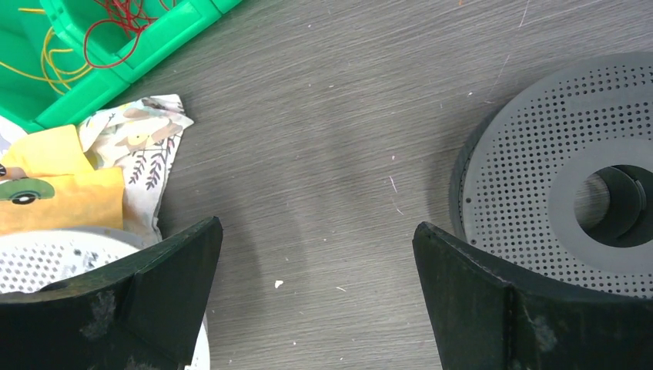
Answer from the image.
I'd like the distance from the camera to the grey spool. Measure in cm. ~22.2 cm
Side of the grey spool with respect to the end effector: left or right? right
